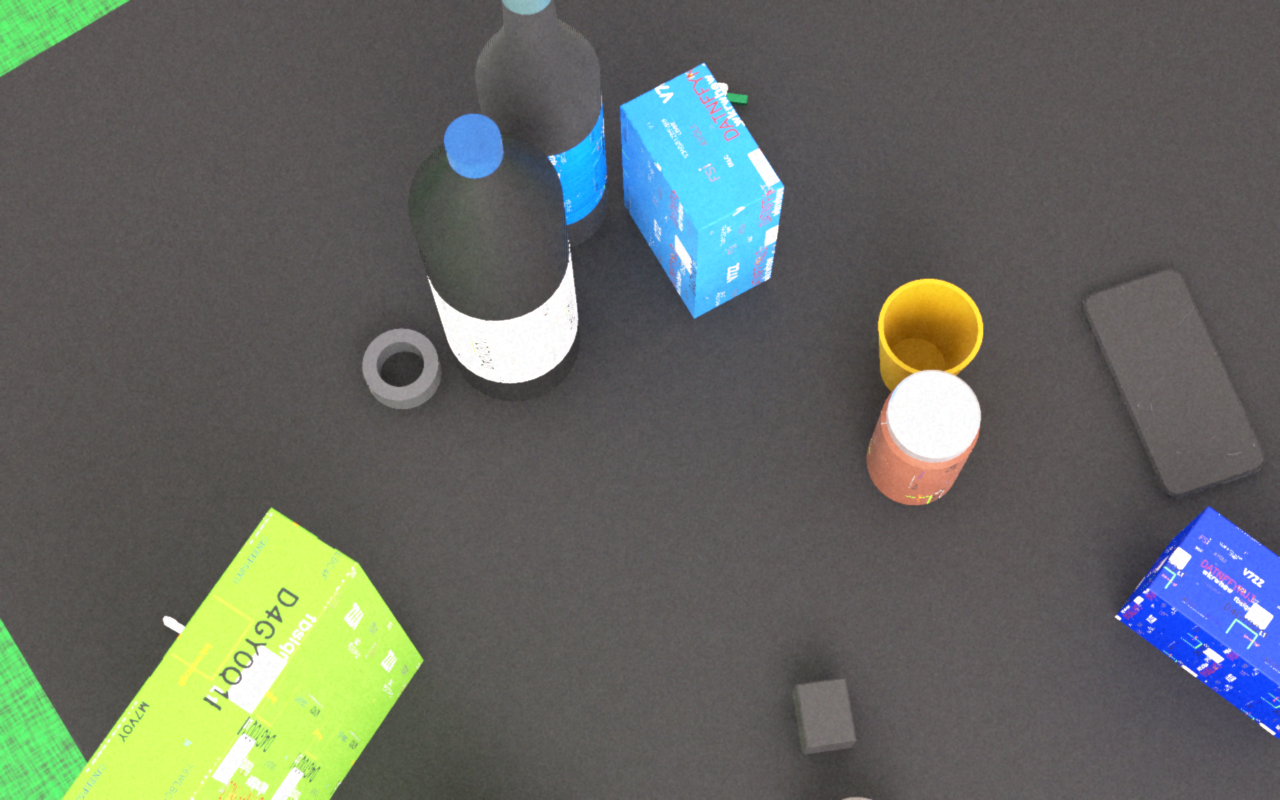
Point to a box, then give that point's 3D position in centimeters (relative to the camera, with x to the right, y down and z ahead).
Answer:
(699, 189), at (3.6, -12.9, 115.0)

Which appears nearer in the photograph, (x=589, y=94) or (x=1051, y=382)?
(x=589, y=94)

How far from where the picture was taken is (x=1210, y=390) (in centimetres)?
125.8

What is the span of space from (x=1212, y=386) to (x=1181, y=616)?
195 mm

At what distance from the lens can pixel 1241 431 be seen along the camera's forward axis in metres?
1.25

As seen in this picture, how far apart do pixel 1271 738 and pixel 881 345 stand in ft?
1.16

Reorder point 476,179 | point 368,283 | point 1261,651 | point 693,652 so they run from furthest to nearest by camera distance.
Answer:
point 368,283, point 693,652, point 1261,651, point 476,179

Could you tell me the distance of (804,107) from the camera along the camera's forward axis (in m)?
1.33

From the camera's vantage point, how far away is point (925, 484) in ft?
3.90

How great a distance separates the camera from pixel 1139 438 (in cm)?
125.2

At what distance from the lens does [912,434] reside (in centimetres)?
114.3

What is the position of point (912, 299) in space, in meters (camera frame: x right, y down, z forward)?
(0.178, -0.066, 1.224)

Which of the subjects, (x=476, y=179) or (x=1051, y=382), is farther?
(x=1051, y=382)

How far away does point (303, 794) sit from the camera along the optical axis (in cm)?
111.7

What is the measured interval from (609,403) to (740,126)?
218 mm

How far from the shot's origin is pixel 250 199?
1318mm

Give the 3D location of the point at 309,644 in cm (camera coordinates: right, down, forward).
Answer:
(-16.8, 12.4, 95.2)

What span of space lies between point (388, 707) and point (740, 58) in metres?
0.52
